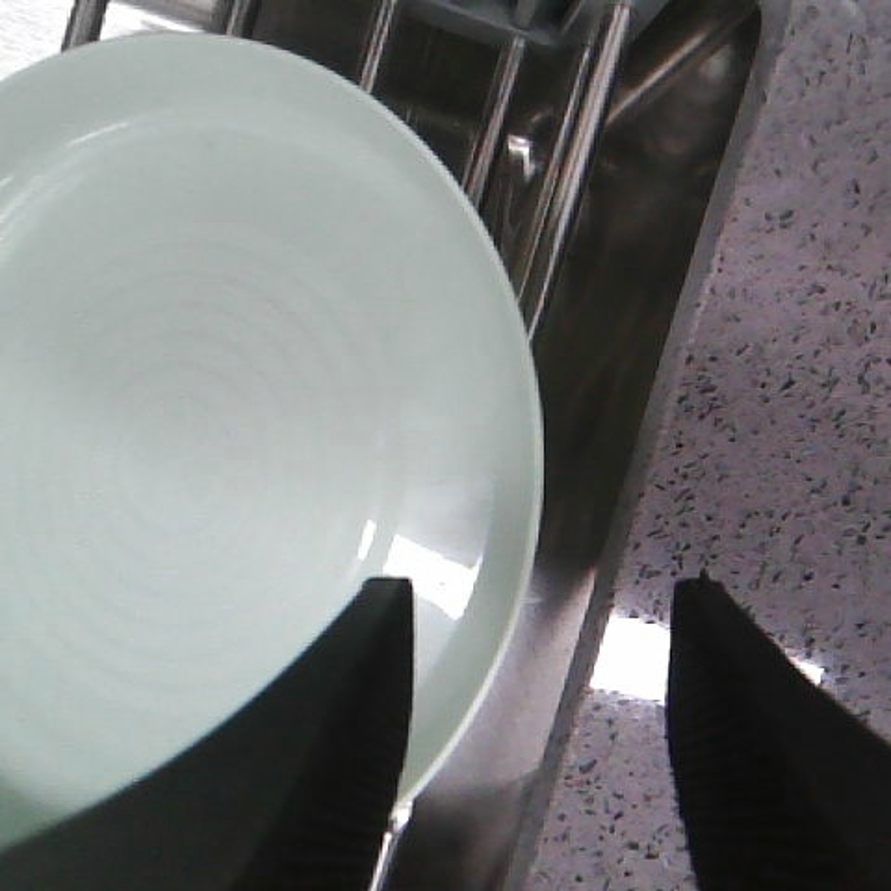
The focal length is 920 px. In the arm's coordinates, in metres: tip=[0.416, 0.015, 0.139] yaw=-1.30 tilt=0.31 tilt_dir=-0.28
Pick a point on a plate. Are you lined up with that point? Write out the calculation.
Plate: pixel (245, 388)
Where the gripper would land: (488, 528)
Offset right in the image ≈ -0.052 m
Offset up in the image ≈ 0.025 m
Image right, in the arm's axes = (cos(yaw), sin(yaw)) = (cos(-1.30), sin(-1.30)) = (0.267, -0.964)
Image up, in the arm's axes = (-sin(yaw), cos(yaw)) = (0.964, 0.267)
Move = offset right × image right + offset up × image up = -0.052 × (0.267, -0.964) + 0.025 × (0.964, 0.267) = (0.010, 0.057) m
New position = tip + move = (0.416, 0.015) + (0.010, 0.057) = (0.426, 0.072) m
Distance to move = √(0.010² + 0.057²) = 0.058 m
Lined up (within 0.02 m)? 0.058 ≥ 0.02, so no
